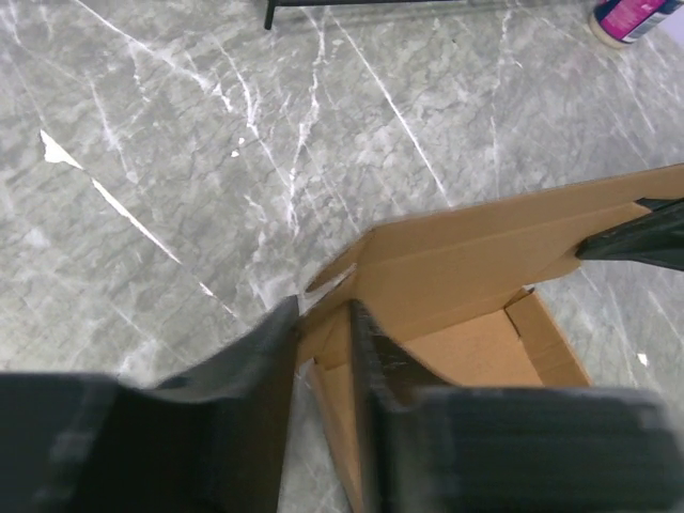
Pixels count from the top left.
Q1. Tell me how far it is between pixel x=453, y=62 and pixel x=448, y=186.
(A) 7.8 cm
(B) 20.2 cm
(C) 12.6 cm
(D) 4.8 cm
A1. (C)

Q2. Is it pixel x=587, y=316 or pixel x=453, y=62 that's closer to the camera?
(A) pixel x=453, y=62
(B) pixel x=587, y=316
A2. (B)

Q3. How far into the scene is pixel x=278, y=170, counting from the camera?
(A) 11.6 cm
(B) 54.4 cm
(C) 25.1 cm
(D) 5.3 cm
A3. (C)

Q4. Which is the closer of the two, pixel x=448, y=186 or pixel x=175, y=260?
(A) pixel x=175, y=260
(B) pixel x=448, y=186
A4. (A)

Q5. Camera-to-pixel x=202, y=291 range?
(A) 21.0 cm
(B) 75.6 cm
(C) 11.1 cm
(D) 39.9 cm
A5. (A)

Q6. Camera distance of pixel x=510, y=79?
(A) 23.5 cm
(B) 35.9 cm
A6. (B)

